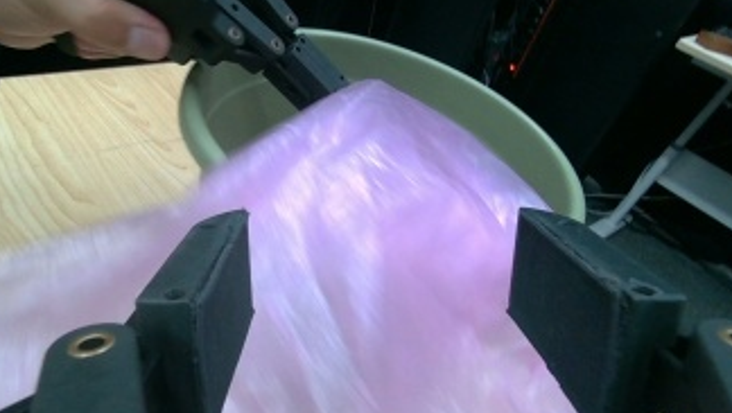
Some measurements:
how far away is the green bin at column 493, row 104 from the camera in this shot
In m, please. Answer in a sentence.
The green bin at column 493, row 104 sits 0.335 metres from the camera.
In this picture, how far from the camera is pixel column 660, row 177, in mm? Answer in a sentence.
The camera is separated from pixel column 660, row 177 by 1773 millimetres.
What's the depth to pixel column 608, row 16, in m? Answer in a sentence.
The depth of pixel column 608, row 16 is 1.668 metres.
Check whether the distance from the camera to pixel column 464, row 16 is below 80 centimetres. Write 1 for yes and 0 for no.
0
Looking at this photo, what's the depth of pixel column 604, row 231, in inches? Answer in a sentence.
The range from the camera to pixel column 604, row 231 is 73.4 inches.
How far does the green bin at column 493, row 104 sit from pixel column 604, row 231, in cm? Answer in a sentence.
The distance from pixel column 604, row 231 to the green bin at column 493, row 104 is 172.9 centimetres.
